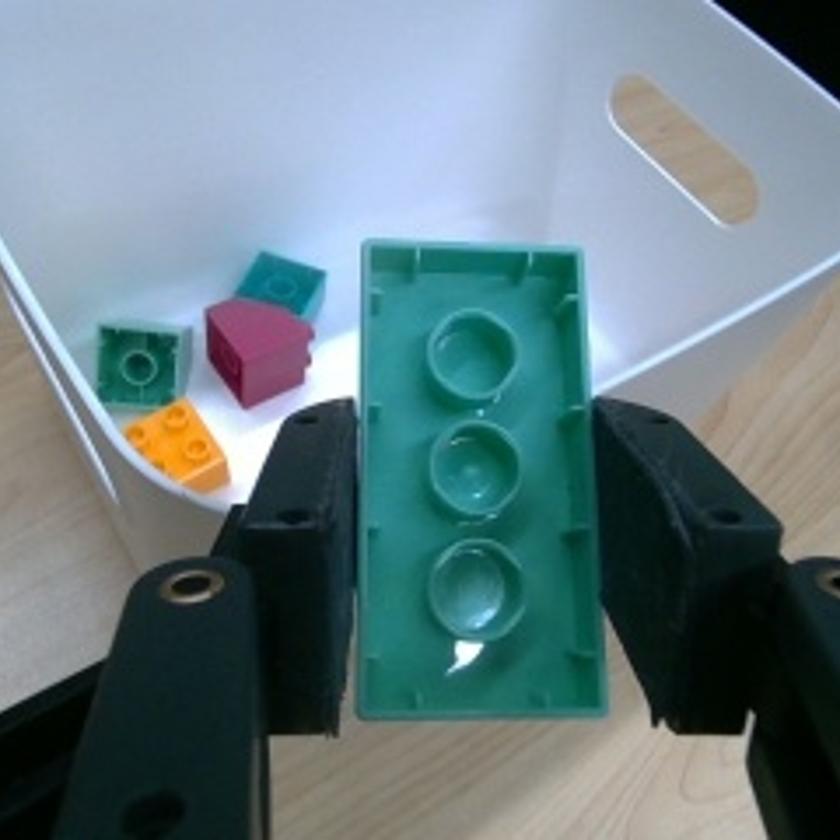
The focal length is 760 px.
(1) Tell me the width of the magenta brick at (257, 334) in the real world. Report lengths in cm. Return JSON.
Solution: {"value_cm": 4.0}
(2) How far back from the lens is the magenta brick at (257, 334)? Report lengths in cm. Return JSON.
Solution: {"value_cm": 29.4}
